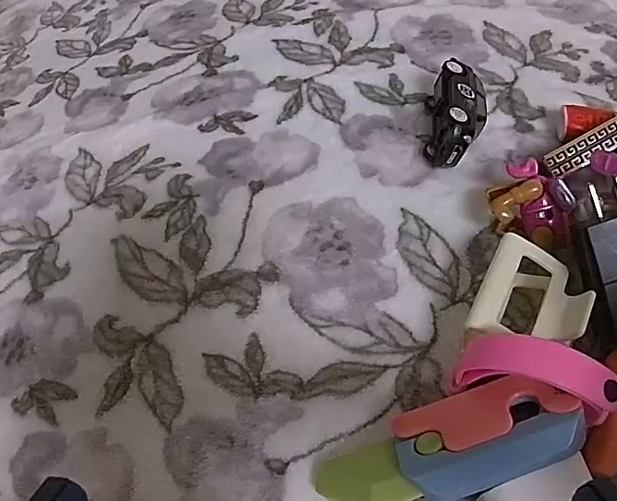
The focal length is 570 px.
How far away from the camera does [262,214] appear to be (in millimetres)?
293

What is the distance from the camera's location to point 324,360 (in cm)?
24.0

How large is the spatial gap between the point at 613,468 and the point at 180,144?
287mm

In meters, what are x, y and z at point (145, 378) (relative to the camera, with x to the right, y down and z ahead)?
(-0.074, 0.056, 0.243)

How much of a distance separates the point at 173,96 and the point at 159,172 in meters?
0.08

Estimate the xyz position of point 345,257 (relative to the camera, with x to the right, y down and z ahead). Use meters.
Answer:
(0.018, 0.003, 0.271)

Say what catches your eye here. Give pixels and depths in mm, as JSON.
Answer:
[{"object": "cream clip", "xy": [522, 288], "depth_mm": 228}, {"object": "black toy car", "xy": [455, 110], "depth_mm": 279}, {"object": "pink wristband", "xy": [536, 368], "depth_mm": 180}]

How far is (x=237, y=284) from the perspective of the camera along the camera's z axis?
0.880 ft

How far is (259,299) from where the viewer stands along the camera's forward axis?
0.26m

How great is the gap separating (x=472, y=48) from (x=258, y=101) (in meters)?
0.15

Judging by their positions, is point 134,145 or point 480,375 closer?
point 480,375

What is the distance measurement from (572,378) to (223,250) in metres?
0.17

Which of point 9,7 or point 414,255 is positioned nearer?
point 414,255

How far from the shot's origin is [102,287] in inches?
10.92

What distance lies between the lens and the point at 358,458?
201mm

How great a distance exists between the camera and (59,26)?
469 millimetres

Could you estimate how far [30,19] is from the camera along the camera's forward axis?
49.5 cm

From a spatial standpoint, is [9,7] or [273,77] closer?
[273,77]
